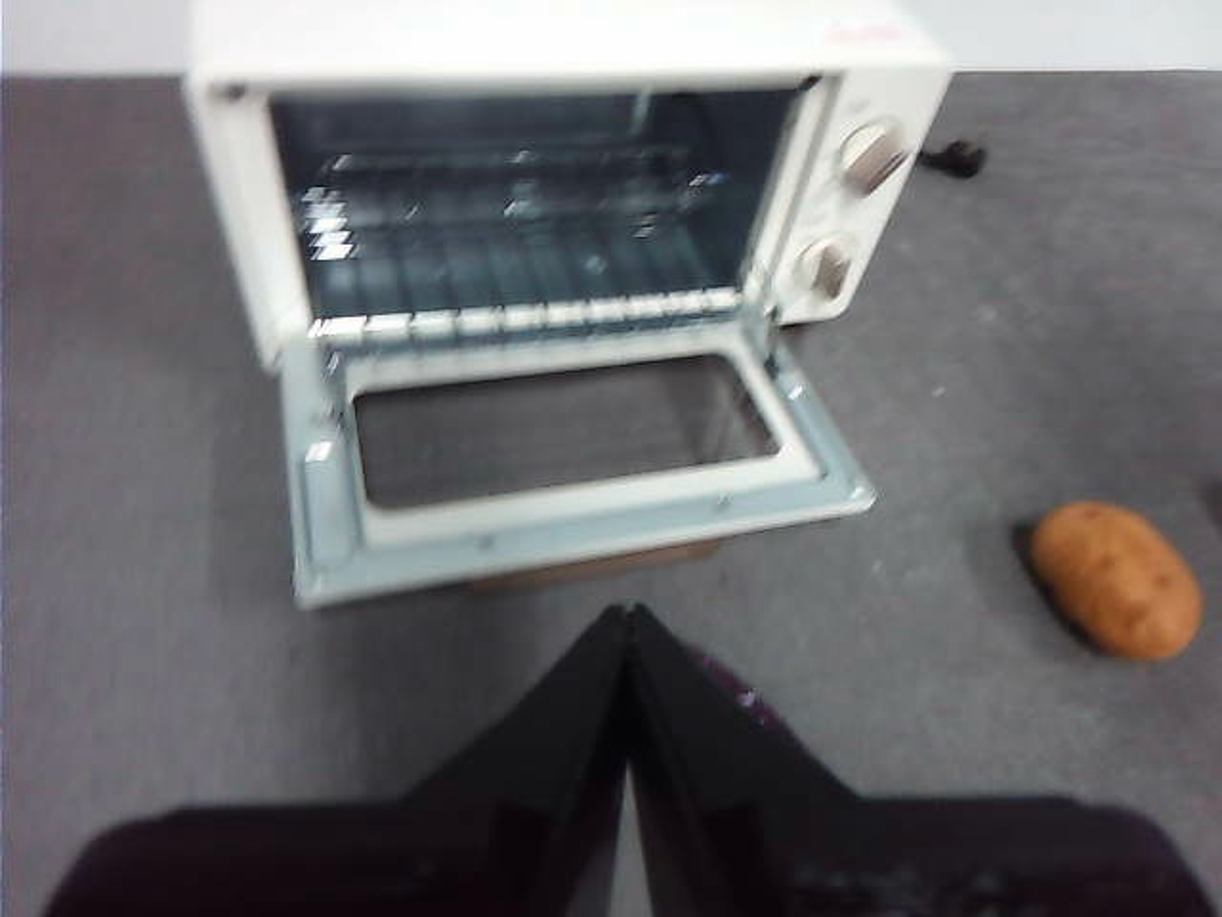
Can I get the width of the potato? Use a full sentence.
The potato is approximately 63 mm in width.
Is it the oven or the potato that's farther from the camera? Use a full sentence.
Comparing the oven with the potato, the object at greater depth is the oven.
Can you estimate how far the oven @ (531, 230) is from the potato @ (1117, 577)? Use a full sentence.
distance from the potato @ (1117, 577) to the oven @ (531, 230) is roughly 400 mm
